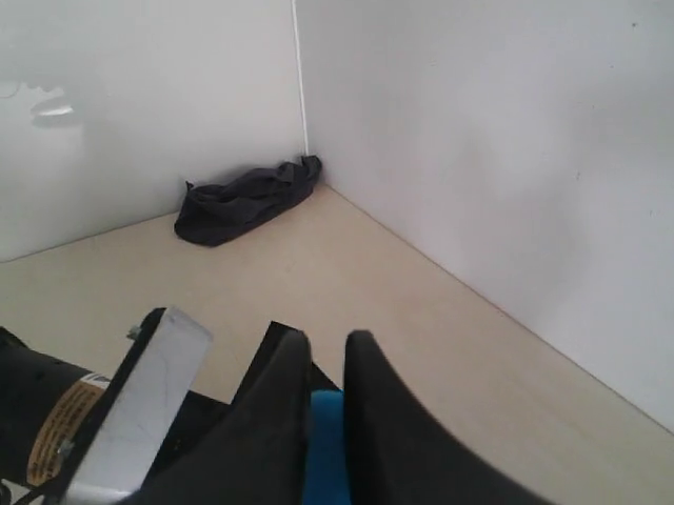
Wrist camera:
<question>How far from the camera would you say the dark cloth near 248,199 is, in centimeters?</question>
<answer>76.6 cm</answer>
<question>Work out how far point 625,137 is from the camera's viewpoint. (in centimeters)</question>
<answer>36.2 cm</answer>
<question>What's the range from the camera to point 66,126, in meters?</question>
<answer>0.679 m</answer>
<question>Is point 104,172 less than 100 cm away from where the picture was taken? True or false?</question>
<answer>true</answer>
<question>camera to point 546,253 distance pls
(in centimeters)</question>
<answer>46.9 cm</answer>
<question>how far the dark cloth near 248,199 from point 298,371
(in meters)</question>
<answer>0.688 m</answer>
